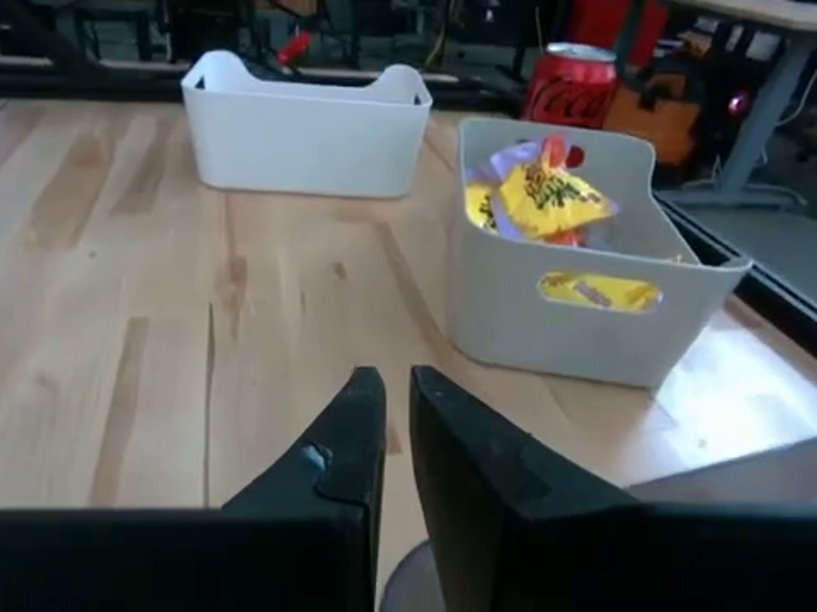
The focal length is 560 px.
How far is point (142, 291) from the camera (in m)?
0.333
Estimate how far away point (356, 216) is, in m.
0.439
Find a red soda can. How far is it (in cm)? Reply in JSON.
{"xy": [574, 79], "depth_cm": 42.6}
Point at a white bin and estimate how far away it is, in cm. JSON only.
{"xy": [291, 136], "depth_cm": 42.5}
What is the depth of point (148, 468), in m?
0.232
